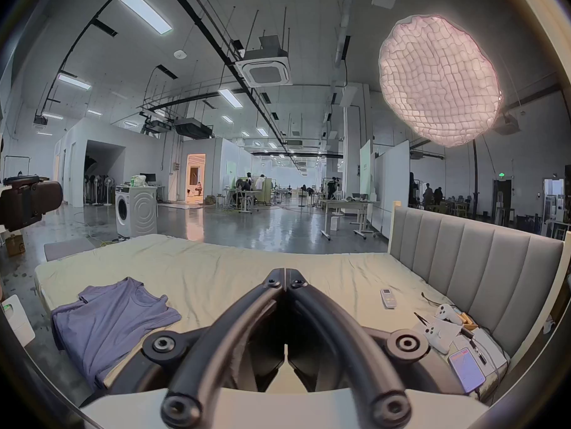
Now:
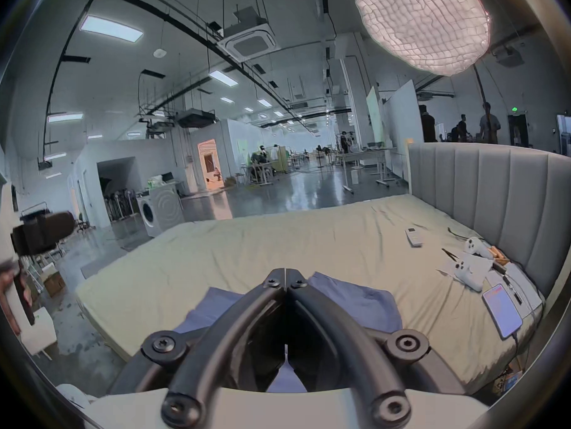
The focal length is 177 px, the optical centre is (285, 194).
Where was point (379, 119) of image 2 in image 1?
[369, 172]
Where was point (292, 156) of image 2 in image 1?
[276, 190]
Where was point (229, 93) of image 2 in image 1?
[231, 113]
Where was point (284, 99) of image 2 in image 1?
[281, 133]
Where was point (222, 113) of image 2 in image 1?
[219, 131]
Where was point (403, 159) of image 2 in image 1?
[384, 215]
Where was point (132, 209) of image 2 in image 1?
[108, 198]
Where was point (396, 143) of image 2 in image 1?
[380, 197]
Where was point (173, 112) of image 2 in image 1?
[174, 116]
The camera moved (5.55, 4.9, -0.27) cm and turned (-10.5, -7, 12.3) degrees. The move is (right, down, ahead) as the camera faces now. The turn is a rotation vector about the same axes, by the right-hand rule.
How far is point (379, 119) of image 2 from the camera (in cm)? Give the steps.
Same point in image 1: (369, 172)
Lens distortion: too large to triangulate
Depth by eye ≈ 337.5 cm
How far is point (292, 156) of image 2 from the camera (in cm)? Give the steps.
Same point in image 1: (276, 190)
Lens distortion: small
With the camera's turn undone = (276, 190) rotated by (10.5, 7, -12.3) degrees = (293, 157)
Disparity in x = 293 − 292 = 1 px, too small to triangulate
Depth by eye ≈ 742.1 cm
